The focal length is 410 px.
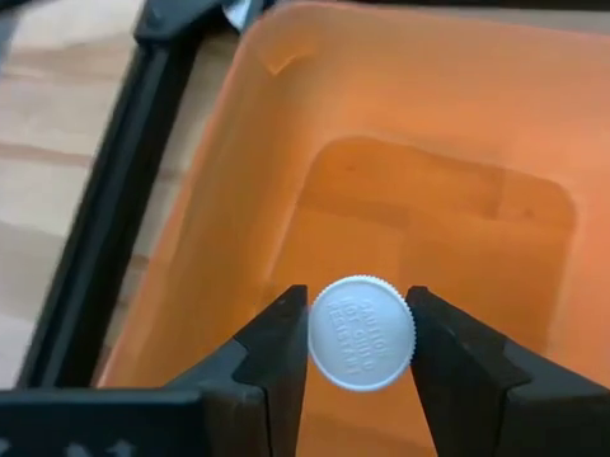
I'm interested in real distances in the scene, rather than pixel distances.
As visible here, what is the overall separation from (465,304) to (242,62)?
0.384ft

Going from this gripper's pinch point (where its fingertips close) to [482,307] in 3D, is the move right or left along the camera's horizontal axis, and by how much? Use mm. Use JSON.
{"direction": "right", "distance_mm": 53}

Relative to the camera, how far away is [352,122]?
0.589 ft

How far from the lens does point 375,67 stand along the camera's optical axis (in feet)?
0.473

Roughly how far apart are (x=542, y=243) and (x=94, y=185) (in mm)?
191

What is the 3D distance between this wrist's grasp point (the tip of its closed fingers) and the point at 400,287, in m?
0.058

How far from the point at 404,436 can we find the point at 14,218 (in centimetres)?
22.2

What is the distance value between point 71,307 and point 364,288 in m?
0.142

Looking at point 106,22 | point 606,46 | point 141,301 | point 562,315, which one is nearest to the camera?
point 606,46

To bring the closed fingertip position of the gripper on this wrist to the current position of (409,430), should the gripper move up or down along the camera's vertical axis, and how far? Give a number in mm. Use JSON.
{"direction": "down", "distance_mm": 54}

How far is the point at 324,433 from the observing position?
15.6cm

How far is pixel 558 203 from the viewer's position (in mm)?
153

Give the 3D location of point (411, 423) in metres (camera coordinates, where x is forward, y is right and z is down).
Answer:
(0.149, 0.039, 0.072)

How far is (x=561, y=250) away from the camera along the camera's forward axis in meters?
0.149

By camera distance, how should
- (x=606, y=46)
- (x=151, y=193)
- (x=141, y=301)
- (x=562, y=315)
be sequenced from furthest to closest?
1. (x=151, y=193)
2. (x=562, y=315)
3. (x=141, y=301)
4. (x=606, y=46)

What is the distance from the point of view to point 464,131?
166 mm

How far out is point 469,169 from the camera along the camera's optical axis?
16.5 centimetres

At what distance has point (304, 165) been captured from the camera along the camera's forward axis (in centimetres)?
18.4

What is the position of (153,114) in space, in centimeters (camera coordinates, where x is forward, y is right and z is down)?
(19.7, -7.2, -5.4)

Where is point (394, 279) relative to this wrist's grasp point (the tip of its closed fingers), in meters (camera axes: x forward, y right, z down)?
(0.054, 0.022, 0.000)

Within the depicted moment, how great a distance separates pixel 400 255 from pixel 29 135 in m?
0.216

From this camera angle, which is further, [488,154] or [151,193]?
[151,193]

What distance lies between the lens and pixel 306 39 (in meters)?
0.137

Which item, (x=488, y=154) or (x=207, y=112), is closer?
(x=488, y=154)

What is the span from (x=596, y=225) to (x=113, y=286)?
20.3 cm

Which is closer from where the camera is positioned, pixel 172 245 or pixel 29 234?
pixel 172 245

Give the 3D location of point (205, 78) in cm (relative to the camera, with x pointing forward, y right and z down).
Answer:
(21.2, -5.1, -7.7)
